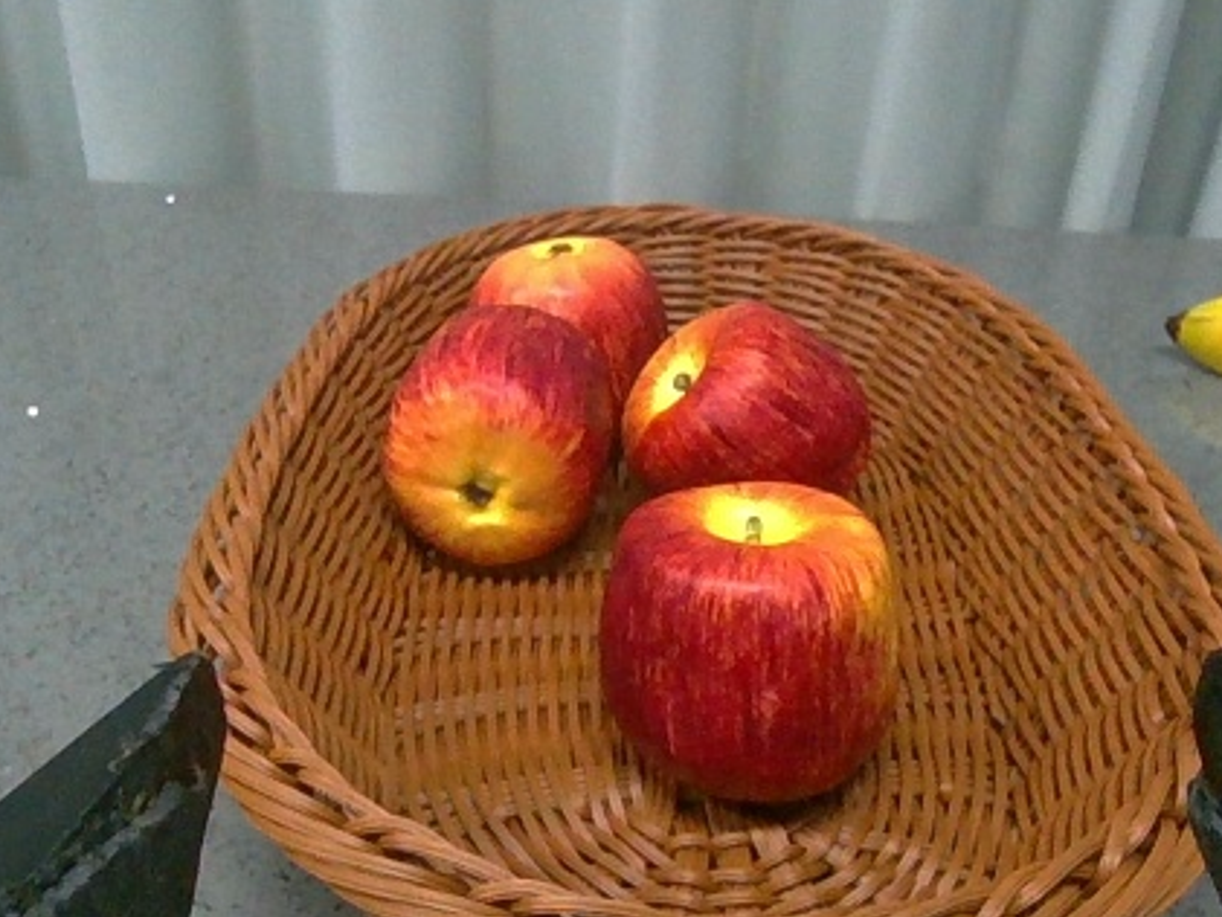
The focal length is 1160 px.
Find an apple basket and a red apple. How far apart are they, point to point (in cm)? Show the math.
Apple basket: at (428, 753), depth ≈ 27.4 cm
Red apple: at (744, 396), depth ≈ 31.3 cm
Difference in the image plane ≈ 11.7 cm
Depth difference = 31.3 − 27.4 = 3.9 cm
Straight-line distance = √(difference in the image plane² + depth difference²) = √(11.7² + 3.9²) = 12.3 cm
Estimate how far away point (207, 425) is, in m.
0.432
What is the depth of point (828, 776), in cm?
24.7
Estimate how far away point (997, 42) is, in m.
0.628
